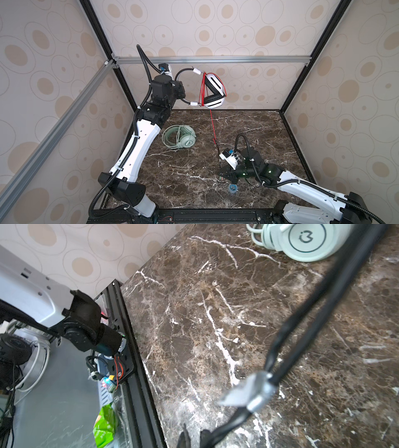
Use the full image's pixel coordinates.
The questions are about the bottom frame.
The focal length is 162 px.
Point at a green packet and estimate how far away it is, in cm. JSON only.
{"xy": [104, 427], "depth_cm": 29.7}
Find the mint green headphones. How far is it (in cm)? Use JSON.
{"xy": [307, 232], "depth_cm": 23.8}
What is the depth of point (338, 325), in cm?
22.4
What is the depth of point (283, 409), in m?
0.21
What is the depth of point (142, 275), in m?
0.53
